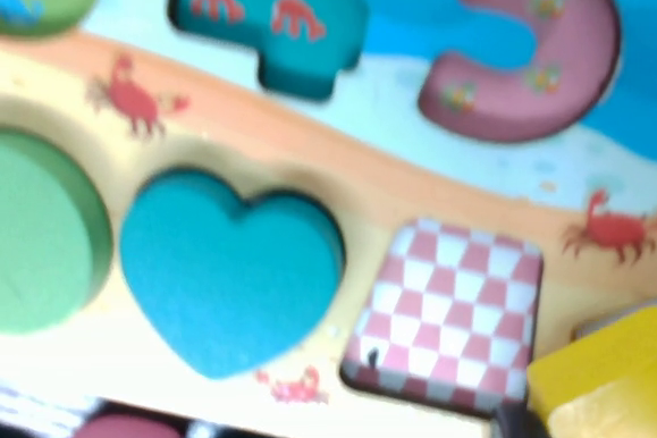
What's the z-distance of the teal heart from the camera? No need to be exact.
In this image, the depth of the teal heart is roughly 103 millimeters.
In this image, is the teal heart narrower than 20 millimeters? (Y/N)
N
